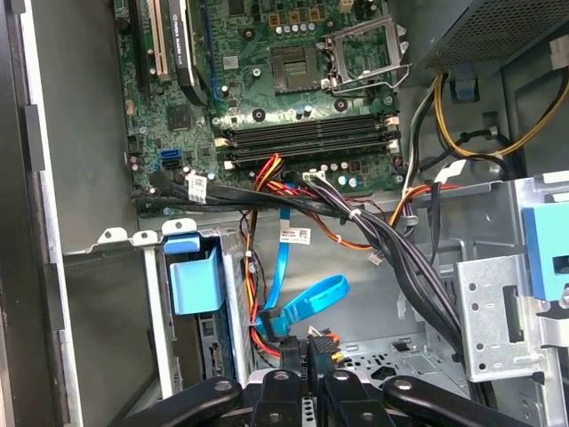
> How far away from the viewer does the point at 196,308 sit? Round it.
Its depth is about 0.18 meters.
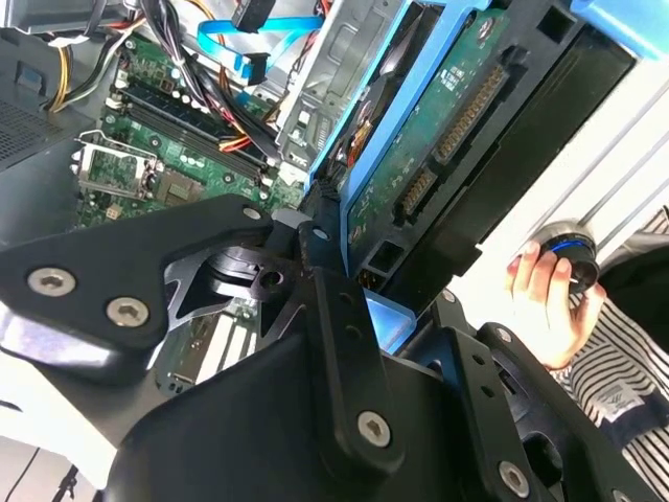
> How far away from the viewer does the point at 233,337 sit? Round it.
Its depth is about 0.48 meters.
